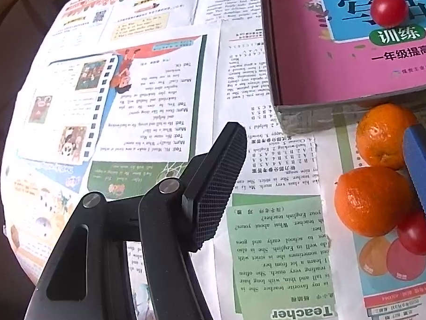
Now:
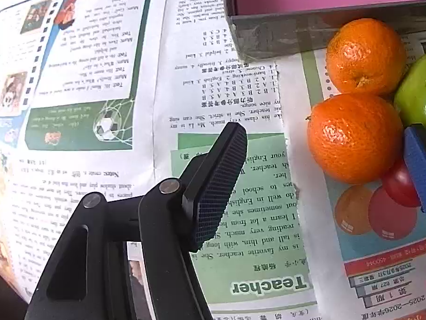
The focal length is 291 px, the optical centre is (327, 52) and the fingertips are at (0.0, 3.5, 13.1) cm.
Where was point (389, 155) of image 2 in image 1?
[403, 212]
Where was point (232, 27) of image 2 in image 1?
[278, 113]
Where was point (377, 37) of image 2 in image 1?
[397, 123]
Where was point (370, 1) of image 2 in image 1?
[395, 83]
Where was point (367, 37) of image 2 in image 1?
[388, 123]
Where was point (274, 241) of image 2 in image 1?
[308, 279]
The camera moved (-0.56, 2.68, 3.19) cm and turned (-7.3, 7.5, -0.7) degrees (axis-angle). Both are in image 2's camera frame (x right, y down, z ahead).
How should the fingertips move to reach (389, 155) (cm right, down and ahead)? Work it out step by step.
Same point in image 1: (403, 212)
Lens distortion: too large to triangulate
Depth ≈ 11.3 cm
Right of the camera ≈ 2.5 cm
Down from the camera ≈ 4.3 cm
From the fingertips = (right, down, depth) − fingertips = (2.5, 4.3, 11.3) − (0.0, 3.5, 13.1) = (2.5, 0.8, -1.8) cm
Between the fingers? maybe
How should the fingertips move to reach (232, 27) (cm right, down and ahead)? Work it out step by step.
Same point in image 1: (278, 113)
Lens distortion: small
Corrected for the turn = (278, 113) rotated by (7.3, -7.5, 0.7) degrees = (238, 76)
Shift in y = 76 − 27 = 49 px
Pixels from centre = 76 − 52 = 24 px
Depth = (focal length × move down − pixels from centre × move ahead) / shift = (291 × 2.68 − 24 × 3.19) / 49 = (779.88 − 76.56) / 49 = 703.32 / 49 = 14.4 cm
Right of the camera ≈ -4.9 cm
Down from the camera ≈ -1.3 cm
From the fingertips = (right, down, depth) − fingertips = (-4.9, -1.3, 14.4) − (0.0, 3.5, 13.1) = (-4.9, -4.8, 1.3) cm
Between the fingers? no
